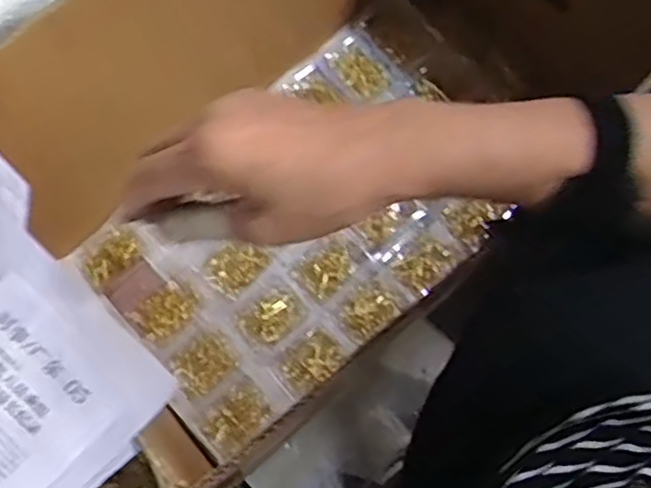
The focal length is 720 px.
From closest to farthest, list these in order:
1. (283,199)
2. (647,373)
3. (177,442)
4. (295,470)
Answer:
1. (283,199)
2. (647,373)
3. (177,442)
4. (295,470)

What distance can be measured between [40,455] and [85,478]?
0.03m

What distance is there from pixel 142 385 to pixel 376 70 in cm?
59.2

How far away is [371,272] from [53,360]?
1.469 feet

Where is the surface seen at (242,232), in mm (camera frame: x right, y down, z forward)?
(-38, -5, 325)

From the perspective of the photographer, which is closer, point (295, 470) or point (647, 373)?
point (647, 373)

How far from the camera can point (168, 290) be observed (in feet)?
2.59

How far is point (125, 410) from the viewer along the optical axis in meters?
0.43

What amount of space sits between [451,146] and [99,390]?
0.25m

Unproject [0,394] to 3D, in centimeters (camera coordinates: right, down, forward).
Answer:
(-18.9, 8.8, 41.5)

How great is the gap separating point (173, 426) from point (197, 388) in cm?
4.8

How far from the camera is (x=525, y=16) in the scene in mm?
820

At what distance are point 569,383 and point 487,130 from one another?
41.8 centimetres

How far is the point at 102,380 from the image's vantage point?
16.79 inches

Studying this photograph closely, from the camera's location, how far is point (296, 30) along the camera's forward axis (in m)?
0.86

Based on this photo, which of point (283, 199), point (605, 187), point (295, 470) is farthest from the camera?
point (295, 470)

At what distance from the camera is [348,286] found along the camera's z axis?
0.81 meters

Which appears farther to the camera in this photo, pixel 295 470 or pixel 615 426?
pixel 295 470

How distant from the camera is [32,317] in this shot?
42.0cm

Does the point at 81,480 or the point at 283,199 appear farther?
the point at 81,480

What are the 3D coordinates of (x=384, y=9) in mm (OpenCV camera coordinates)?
(81, -322, 992)

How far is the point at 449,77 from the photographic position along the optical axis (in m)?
0.97

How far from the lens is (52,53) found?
1.860 ft
